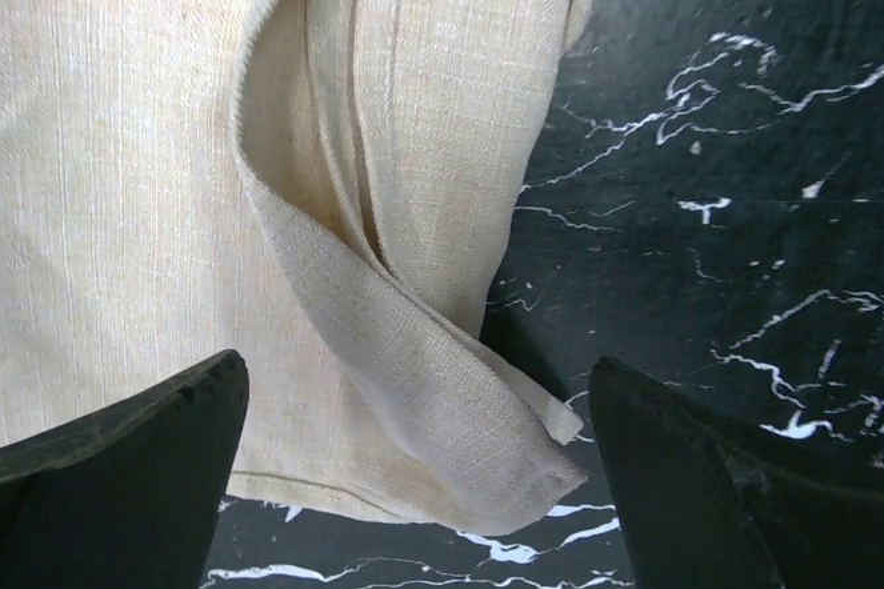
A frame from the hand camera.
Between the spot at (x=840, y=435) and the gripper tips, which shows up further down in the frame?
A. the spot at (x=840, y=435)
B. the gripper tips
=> A. the spot at (x=840, y=435)
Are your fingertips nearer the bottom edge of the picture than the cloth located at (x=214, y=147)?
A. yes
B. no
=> A. yes
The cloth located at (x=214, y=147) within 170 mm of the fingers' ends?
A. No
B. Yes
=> B. Yes
